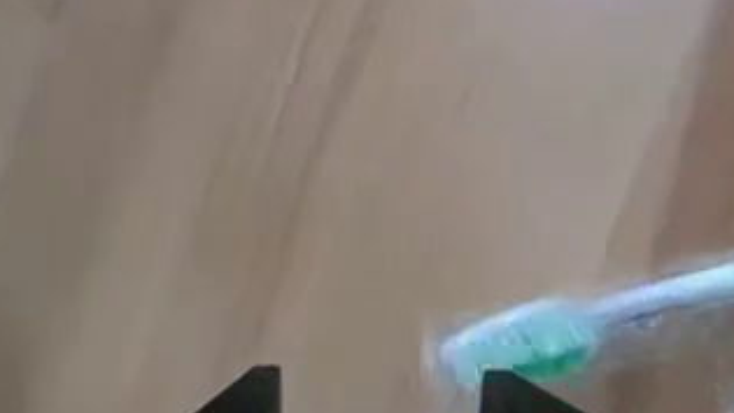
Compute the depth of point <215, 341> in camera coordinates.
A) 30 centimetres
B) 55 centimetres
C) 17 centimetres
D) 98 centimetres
C) 17 centimetres
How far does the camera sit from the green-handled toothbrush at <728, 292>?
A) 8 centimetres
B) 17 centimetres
B) 17 centimetres
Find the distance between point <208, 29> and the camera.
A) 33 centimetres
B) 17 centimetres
B) 17 centimetres
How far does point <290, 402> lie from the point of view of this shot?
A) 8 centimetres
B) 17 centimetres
B) 17 centimetres
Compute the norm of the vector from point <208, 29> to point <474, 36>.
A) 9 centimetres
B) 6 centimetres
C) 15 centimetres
B) 6 centimetres
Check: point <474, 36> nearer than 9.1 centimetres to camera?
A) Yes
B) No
B) No
